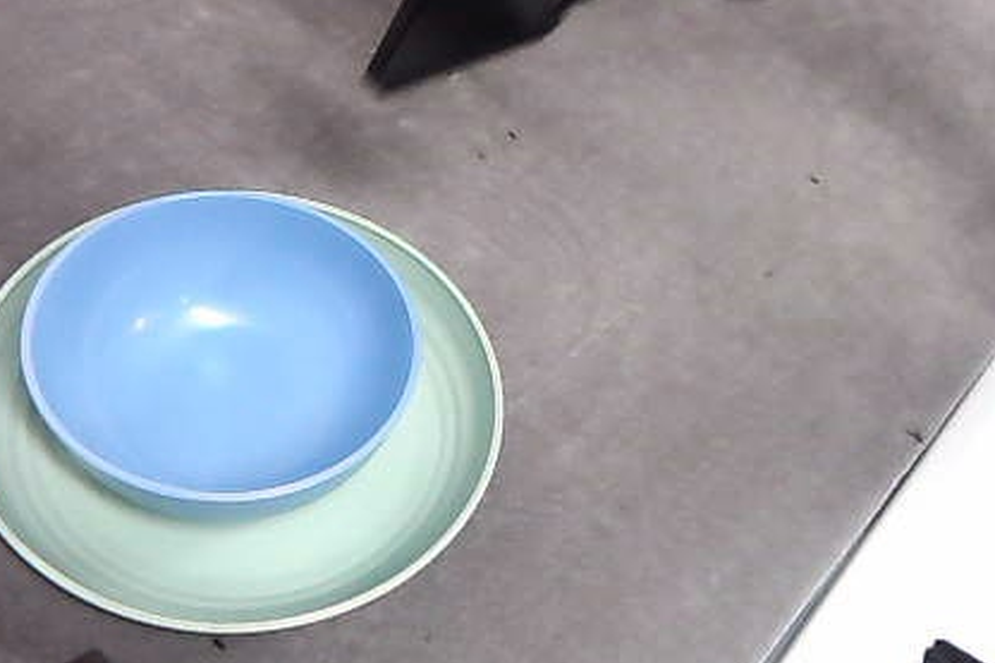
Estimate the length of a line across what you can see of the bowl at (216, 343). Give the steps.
Physical size ≈ 13.4 cm
Edges: (93, 474), (342, 225)
Size in the image = √((342 - 93)² + (474 - 225)²) = 352 px
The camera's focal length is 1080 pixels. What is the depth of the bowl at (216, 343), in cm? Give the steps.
Depth = focal length · physical size / size in the image = 1080 · 13.4 / 352 = 41.1 cm
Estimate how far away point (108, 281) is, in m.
0.41
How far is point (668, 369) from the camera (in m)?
0.49
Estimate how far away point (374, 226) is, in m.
0.49
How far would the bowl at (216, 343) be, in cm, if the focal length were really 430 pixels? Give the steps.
Depth = focal length · physical size / size in the image = 430 · 13.4 / 352 = 16.4 cm
